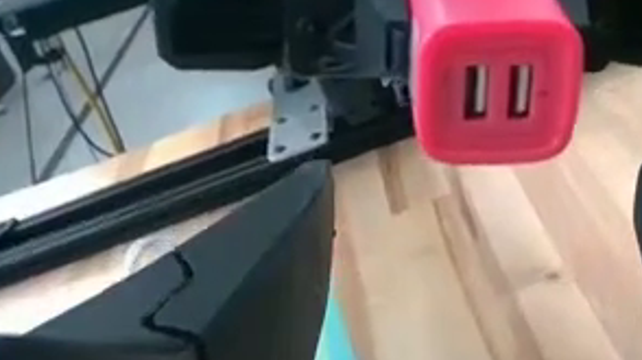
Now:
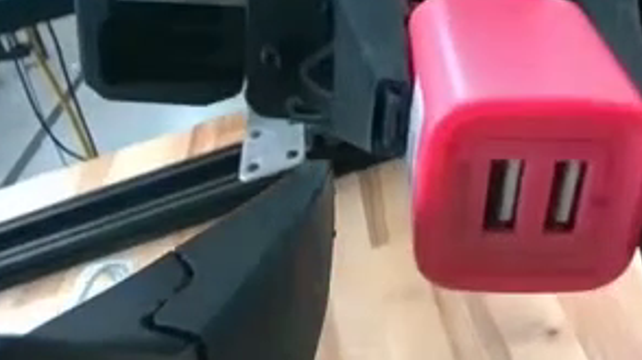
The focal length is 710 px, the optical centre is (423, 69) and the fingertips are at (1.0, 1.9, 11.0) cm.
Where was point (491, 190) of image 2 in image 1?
[467, 89]
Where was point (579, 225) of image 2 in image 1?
[532, 112]
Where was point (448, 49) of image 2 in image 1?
out of view
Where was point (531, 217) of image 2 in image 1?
[497, 106]
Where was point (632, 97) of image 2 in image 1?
[561, 17]
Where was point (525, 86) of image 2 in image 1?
[486, 14]
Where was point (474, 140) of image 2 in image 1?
[453, 53]
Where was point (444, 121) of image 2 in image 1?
[431, 39]
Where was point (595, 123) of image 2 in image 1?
[535, 36]
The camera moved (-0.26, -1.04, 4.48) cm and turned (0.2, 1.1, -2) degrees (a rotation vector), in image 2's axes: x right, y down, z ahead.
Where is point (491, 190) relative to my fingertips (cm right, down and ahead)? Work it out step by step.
Same point in image 1: (467, 89)
Lens distortion: small
Without the rotation = (467, 89) rotated by (-0.2, -1.1, 2) degrees = (453, 93)
Disparity in y = 93 - 190 = -97 px
Pixels from centre = 93 - 69 = 24 px
Depth = (focal length · move down - pixels from centre · move ahead) / disparity = (710 · (-1.04) - 24 · 4.48) / (-97) = (-738.4 - 107.52) / (-97) = -845.92 / (-97) = 8.7 cm
Right of the camera = (x - centre x) · depth / focal length = (491 - 423) · 8.7 / 710 = 0.8 cm
Down from the camera = (y - centre y) · depth / focal length = (190 - 69) · 8.7 / 710 = 1.5 cm
Offset = (right, down, depth) - fingertips = (0.8, 1.5, 8.7) - (1.0, 1.9, 11.0) = (-0.2, -0.4, -2.3) cm
Between the fingers? maybe
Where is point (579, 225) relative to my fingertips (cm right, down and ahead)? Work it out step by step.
Same point in image 1: (532, 112)
Lens distortion: small
Without the rotation = (532, 112) rotated by (-0.2, -1.1, 2) degrees = (517, 118)
Disparity in y = 118 - 225 = -107 px
Pixels from centre = 118 - 69 = 49 px
Depth = (focal length · move down - pixels from centre · move ahead) / disparity = (710 · (-1.04) - 49 · 4.48) / (-107) = (-738.4 - 219.52) / (-107) = -957.92 / (-107) = 9.0 cm
Right of the camera = (x - centre x) · depth / focal length = (579 - 423) · 9.0 / 710 = 2.0 cm
Down from the camera = (y - centre y) · depth / focal length = (225 - 69) · 9.0 / 710 = 2.0 cm
Offset = (right, down, depth) - fingertips = (2.0, 2.0, 9.0) - (1.0, 1.9, 11.0) = (1.0, 0.1, -2.0) cm
Between the fingers? yes
